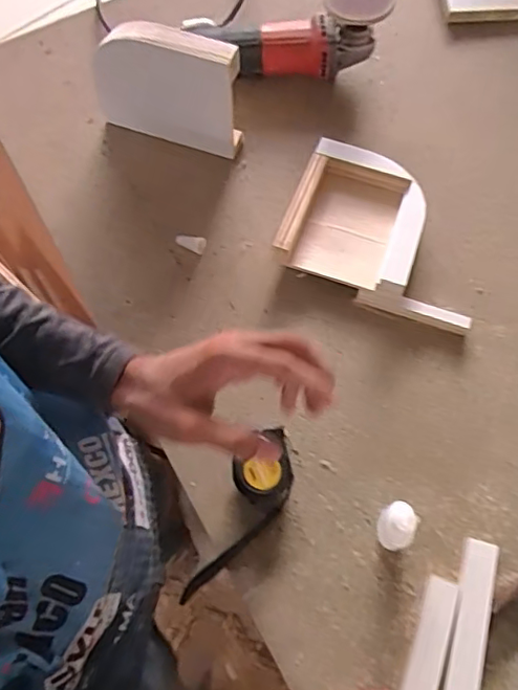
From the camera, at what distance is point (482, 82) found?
2.638 ft

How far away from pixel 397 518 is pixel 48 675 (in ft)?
0.990

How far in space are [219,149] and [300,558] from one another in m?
0.484

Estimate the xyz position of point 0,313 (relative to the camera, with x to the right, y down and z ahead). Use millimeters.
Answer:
(-194, -24, 459)

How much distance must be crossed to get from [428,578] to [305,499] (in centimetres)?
13.5

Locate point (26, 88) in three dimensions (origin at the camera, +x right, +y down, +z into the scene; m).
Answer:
(-0.305, -0.338, 0.796)

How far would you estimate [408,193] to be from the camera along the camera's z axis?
0.718 m

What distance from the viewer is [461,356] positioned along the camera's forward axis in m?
0.661

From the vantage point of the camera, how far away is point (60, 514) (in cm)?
40.9

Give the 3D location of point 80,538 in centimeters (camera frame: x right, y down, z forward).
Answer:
(-12.2, 13.3, 42.2)

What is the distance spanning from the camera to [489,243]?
71.8 cm

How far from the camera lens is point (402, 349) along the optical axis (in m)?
0.665

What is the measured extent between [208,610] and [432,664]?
2.692ft

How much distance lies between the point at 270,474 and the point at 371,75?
56.2 centimetres

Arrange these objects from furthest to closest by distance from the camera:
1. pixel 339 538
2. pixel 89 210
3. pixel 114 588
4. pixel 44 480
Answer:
1. pixel 89 210
2. pixel 339 538
3. pixel 114 588
4. pixel 44 480

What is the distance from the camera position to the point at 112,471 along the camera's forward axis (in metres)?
0.486

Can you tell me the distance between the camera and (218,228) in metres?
0.725

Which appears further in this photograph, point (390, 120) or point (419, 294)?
point (390, 120)

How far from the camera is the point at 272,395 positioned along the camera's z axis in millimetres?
634

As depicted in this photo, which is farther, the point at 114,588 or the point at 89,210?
the point at 89,210

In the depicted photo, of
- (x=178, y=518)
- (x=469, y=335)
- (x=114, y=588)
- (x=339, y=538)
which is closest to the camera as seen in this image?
(x=114, y=588)

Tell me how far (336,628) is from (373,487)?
0.442ft

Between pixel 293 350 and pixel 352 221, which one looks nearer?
pixel 293 350
